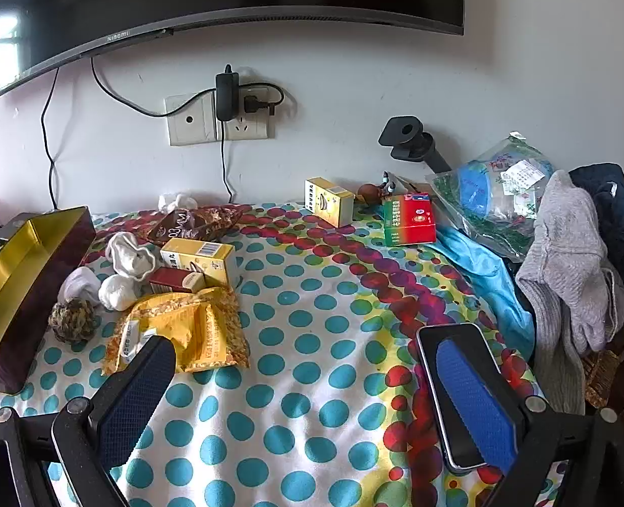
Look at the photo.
Give the pixel coordinates of a red-green box. Not visible? Then just say "N/A". (408,219)
Check: the plastic bag at (494,199) nearer than 30 inches to camera? Return a boolean. Not visible? Then just say "N/A". true
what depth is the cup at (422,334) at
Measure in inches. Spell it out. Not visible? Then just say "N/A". N/A
Find a snack bag and give the pixel. Not visible? Then just say "N/A". (186,335)
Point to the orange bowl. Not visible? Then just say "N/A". N/A
Could you work out the distance between the surface at (439,98) and the surface at (295,167) in inches? Spell it out. eleven inches
Locate the phone with one point. Not visible? Then just say "N/A". (461,453)
